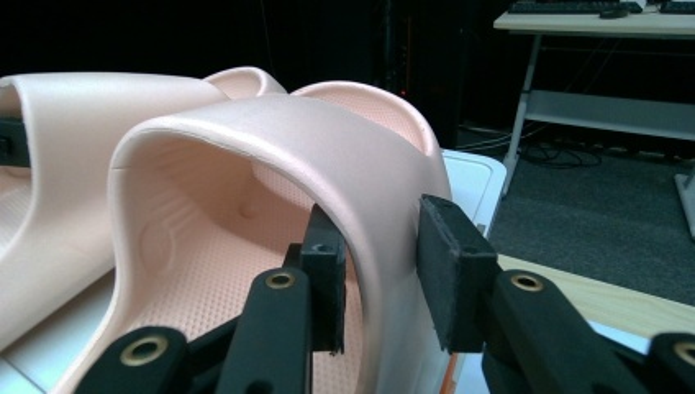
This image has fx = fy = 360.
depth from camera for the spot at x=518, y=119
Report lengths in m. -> 1.74
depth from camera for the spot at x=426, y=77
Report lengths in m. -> 1.78
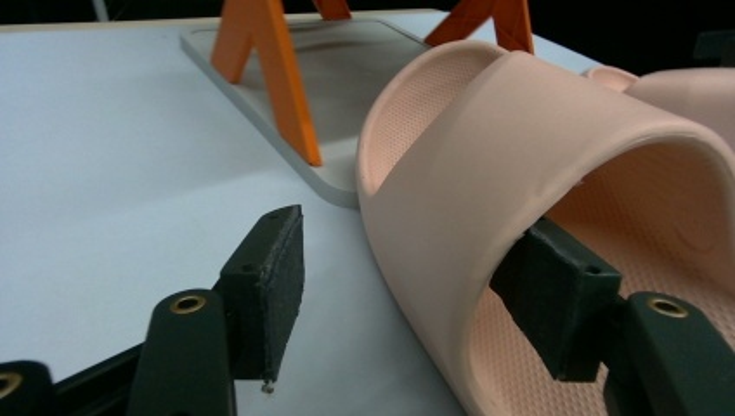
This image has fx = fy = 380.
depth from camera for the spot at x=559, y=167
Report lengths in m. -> 0.08
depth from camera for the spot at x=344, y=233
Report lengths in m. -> 0.19
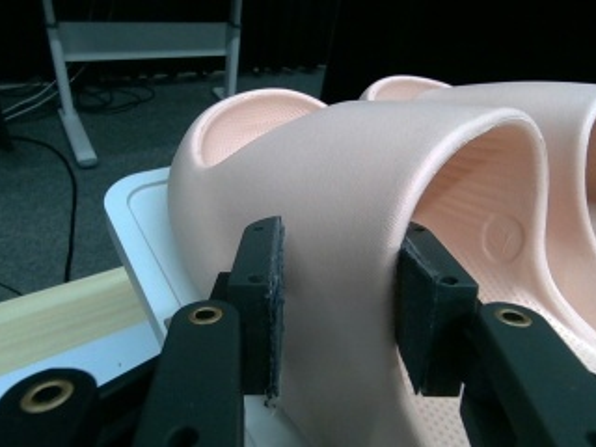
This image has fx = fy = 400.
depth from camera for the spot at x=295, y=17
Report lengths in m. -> 2.23
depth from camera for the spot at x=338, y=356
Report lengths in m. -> 0.09
